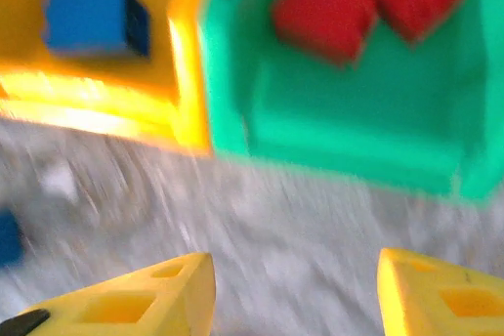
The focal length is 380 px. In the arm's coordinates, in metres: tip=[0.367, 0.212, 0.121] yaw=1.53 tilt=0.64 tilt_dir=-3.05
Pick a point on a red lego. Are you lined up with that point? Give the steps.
Red lego: at (322, 12)
Where the gripper would land if it went straight down: (316, 232)
Offset right in the picture ≈ 0.008 m
Offset up in the picture ≈ 0.100 m
Picture right, in the arm's axes = (cos(yaw), sin(yaw)) = (cos(1.53), sin(1.53)) = (0.041, 0.999)
Picture up, in the arm's axes = (-sin(yaw), cos(yaw)) = (-0.999, 0.041)
Move = offset right × picture right + offset up × picture up = 0.008 × (0.041, 0.999) + 0.100 × (-0.999, 0.041) = (-0.100, 0.012) m
New position = tip + move = (0.367, 0.212) + (-0.100, 0.012) = (0.267, 0.224) m
Distance to move = √((-0.100)² + 0.012²) = 0.101 m
Lined up (within 0.02 m)? 0.101 ≥ 0.02, so no
